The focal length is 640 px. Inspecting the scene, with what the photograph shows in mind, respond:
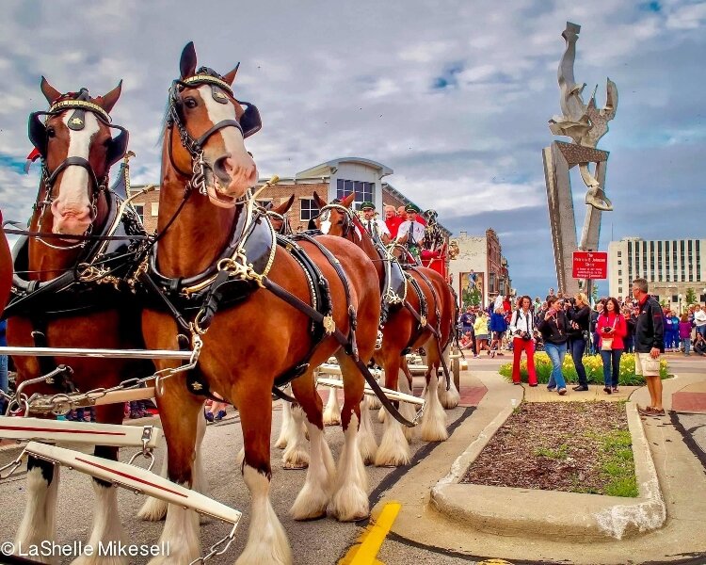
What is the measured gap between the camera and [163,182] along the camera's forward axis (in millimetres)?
3811

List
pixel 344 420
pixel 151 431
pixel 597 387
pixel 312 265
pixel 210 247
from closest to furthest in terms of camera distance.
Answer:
1. pixel 151 431
2. pixel 210 247
3. pixel 312 265
4. pixel 344 420
5. pixel 597 387

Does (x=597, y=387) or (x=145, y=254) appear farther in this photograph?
(x=597, y=387)

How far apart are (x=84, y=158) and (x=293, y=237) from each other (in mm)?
1923

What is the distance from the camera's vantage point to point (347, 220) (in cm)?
752

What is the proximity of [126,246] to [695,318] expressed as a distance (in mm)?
26008

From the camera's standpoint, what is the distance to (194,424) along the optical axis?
3.90 m

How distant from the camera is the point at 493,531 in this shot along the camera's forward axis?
4543 mm

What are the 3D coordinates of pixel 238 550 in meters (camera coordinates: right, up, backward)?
(-0.78, -1.82, -4.36)

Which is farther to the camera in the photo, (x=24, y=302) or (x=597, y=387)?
(x=597, y=387)

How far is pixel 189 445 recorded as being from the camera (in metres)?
3.82

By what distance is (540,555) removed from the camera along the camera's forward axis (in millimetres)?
4188

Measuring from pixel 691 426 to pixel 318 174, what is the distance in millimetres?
36493

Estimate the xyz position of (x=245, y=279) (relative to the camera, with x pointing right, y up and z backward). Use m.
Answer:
(-0.61, 0.02, -3.66)

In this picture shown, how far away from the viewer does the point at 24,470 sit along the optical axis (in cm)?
661

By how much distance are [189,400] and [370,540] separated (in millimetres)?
1667

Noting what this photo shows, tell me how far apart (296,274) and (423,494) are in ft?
8.36

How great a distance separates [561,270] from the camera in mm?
18844

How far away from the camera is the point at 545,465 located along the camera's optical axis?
627 centimetres

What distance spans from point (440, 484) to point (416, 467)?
1420 millimetres

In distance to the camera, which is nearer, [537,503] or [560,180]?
[537,503]

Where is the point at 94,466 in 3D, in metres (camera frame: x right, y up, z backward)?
(-1.20, -0.86, -2.99)

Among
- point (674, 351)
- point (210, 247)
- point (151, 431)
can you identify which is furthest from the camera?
point (674, 351)
